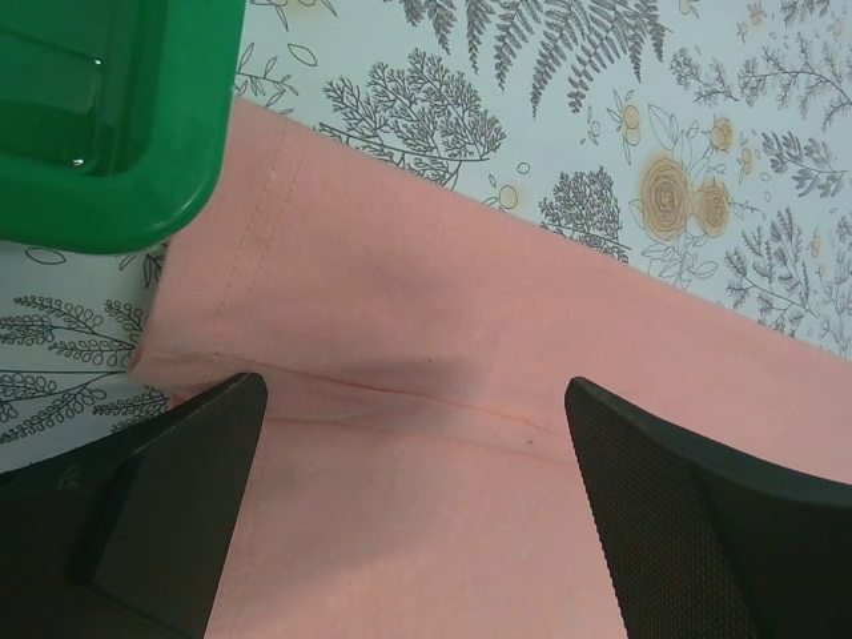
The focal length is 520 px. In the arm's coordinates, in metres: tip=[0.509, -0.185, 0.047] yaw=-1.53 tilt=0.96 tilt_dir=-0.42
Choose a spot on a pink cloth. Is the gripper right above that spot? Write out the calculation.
Pink cloth: at (416, 325)
Going straight down, the gripper lands at: (367, 375)
Error right in the image ≈ 0.017 m
Error up in the image ≈ 0.016 m
Image right, in the arm's axes = (cos(yaw), sin(yaw)) = (cos(-1.53), sin(-1.53)) = (0.041, -0.999)
Image up, in the arm's axes = (-sin(yaw), cos(yaw)) = (0.999, 0.041)
Move = error right × image right + error up × image up = 0.017 × (0.041, -0.999) + 0.016 × (0.999, 0.041) = (0.017, -0.016) m
Goal = tip + move = (0.509, -0.185) + (0.017, -0.016) = (0.526, -0.201) m
Length of the move = √(0.017² + (-0.016)²) = 0.023 m
Lined up (within 0.02 m)? 0.023 ≥ 0.02, so no
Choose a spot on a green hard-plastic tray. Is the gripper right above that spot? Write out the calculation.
Green hard-plastic tray: at (116, 85)
Going straight down, the gripper lands at: (367, 375)
Error right in the image ≈ -0.071 m
Error up in the image ≈ 0.078 m
Image right, in the arm's axes = (cos(yaw), sin(yaw)) = (cos(-1.53), sin(-1.53)) = (0.041, -0.999)
Image up, in the arm's axes = (-sin(yaw), cos(yaw)) = (0.999, 0.041)
Move = error right × image right + error up × image up = -0.071 × (0.041, -0.999) + 0.078 × (0.999, 0.041) = (0.075, 0.074) m
Goal = tip + move = (0.509, -0.185) + (0.075, 0.074) = (0.584, -0.111) m
Length of the move = √(0.075² + 0.074²) = 0.105 m
Lined up (within 0.02 m)? 0.105 ≥ 0.02, so no
